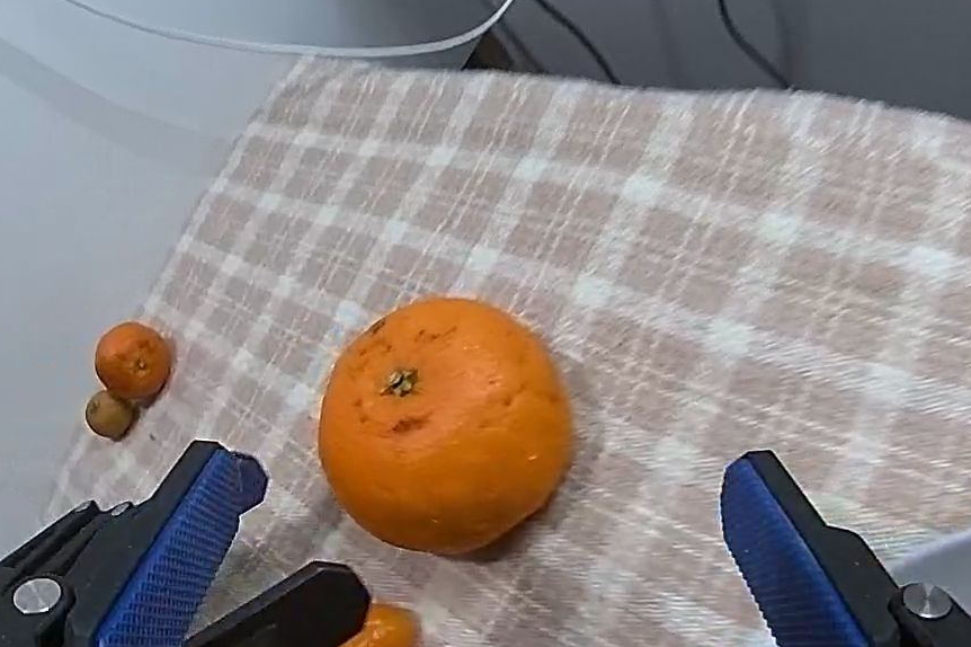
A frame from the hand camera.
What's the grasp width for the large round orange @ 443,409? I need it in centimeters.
Close to 7.0 centimeters.
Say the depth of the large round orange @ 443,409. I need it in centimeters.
I'd say 17.1 centimeters.
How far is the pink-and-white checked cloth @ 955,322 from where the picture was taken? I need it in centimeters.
15.6 centimeters, roughly.
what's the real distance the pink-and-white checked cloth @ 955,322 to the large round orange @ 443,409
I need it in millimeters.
It's about 141 millimeters.
